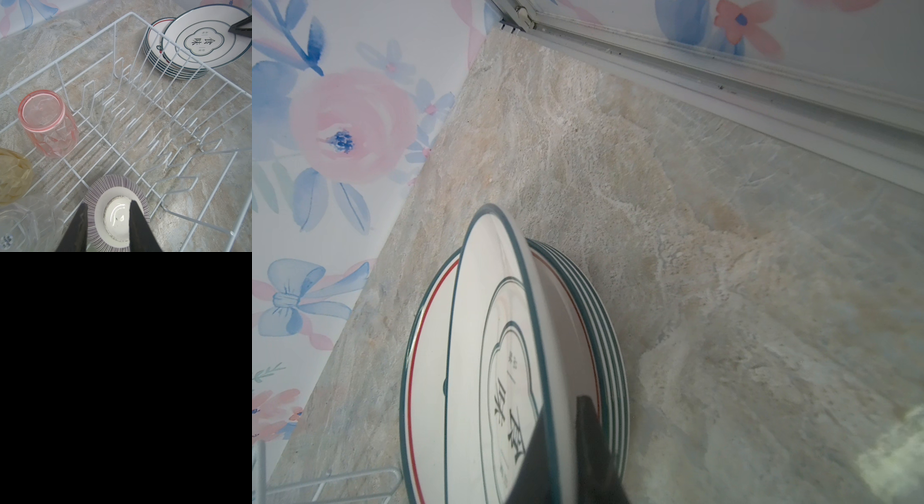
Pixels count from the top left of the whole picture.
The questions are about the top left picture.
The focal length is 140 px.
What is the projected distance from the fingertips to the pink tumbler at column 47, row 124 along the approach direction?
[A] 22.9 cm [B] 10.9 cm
B

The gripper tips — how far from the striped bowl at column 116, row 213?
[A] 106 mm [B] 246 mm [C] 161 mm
A

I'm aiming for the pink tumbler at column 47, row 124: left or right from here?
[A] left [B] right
A

